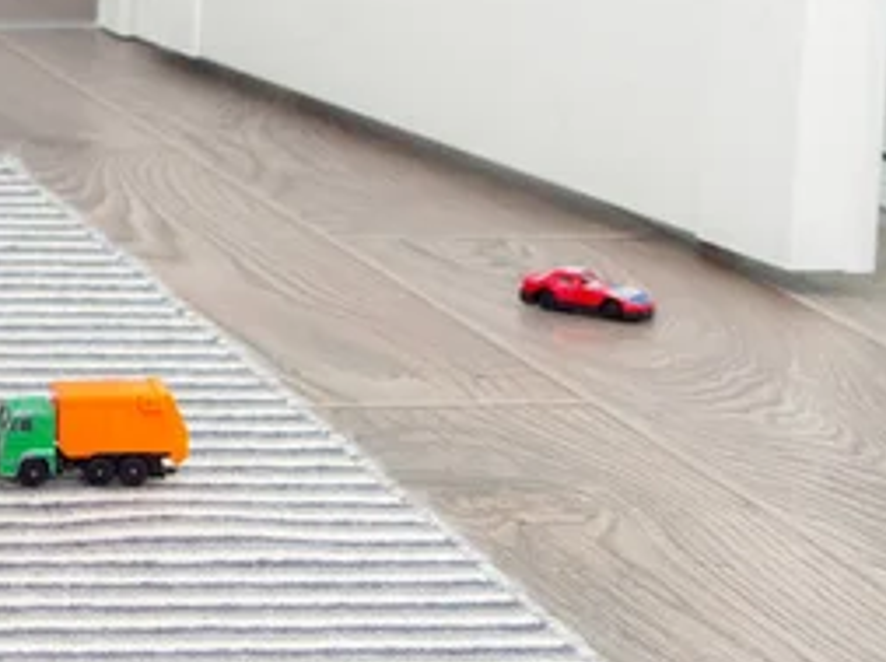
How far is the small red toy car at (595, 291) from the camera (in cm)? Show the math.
Opposite edges: (520, 283), (654, 303)
True size ≈ 6.1 cm
Size in pixels = √((654 - 520)² + (303 - 283)²) = 135 px
Focal length ≈ 5630 px
Distance from the camera = focal length × true size / size in pixels = 5630 × 6.1 / 135 = 254.4 cm
